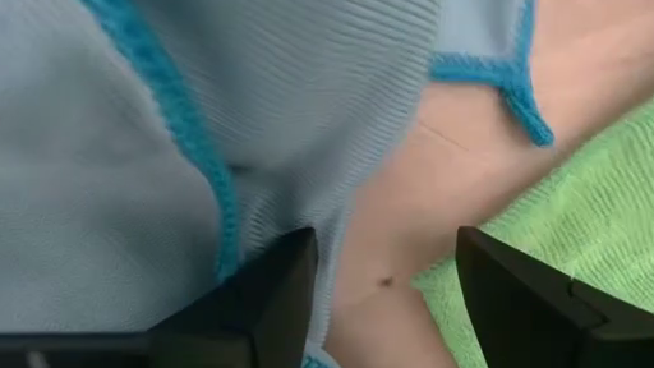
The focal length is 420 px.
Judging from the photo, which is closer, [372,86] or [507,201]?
[372,86]

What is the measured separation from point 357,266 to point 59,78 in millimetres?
83

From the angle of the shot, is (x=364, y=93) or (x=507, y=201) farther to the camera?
(x=507, y=201)

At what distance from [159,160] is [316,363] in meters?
0.067

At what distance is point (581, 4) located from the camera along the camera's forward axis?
0.368ft

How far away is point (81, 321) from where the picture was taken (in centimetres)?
10.0

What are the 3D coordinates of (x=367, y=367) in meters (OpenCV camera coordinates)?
(0.012, 0.056, 0.126)

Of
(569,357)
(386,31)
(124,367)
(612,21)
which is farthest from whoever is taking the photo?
(612,21)

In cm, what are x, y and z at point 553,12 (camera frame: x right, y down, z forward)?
(6.4, -4.8, 11.1)

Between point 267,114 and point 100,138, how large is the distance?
3.5 centimetres

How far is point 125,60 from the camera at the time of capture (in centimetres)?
8.4

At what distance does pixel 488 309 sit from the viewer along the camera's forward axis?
85 millimetres

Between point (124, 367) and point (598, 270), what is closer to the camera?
point (124, 367)

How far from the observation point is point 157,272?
10.1 centimetres

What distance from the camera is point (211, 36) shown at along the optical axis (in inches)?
3.34

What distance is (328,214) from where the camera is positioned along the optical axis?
107mm

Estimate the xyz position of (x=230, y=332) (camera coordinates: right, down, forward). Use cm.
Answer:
(-1.3, 2.1, 5.9)

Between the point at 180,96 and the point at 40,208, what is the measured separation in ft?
0.130

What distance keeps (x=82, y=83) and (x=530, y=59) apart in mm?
111

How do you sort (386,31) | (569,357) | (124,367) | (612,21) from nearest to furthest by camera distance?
1. (124,367)
2. (569,357)
3. (386,31)
4. (612,21)

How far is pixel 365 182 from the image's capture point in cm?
11.1

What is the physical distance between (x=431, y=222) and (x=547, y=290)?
0.052 metres

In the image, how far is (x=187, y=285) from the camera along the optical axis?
0.339 ft
